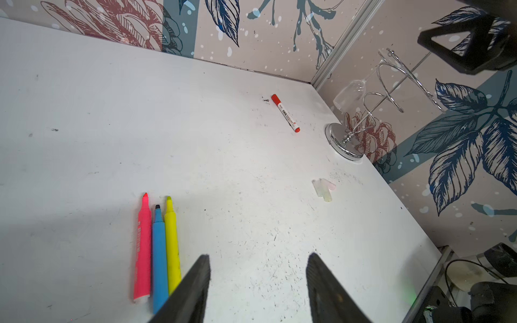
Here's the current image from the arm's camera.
From the jaws, the pink pen at 142,267 is off to the left as seen in the photo.
To line up with the gripper, the yellow pen at 171,232 should be shifted sideways, as seen in the image, to the right.
